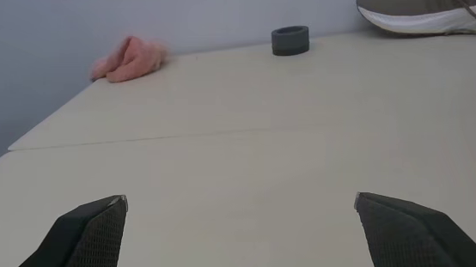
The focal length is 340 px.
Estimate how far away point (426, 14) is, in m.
0.523
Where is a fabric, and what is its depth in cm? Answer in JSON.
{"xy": [136, 57], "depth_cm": 62.9}
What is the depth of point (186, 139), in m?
0.371
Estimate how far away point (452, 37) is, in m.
0.520
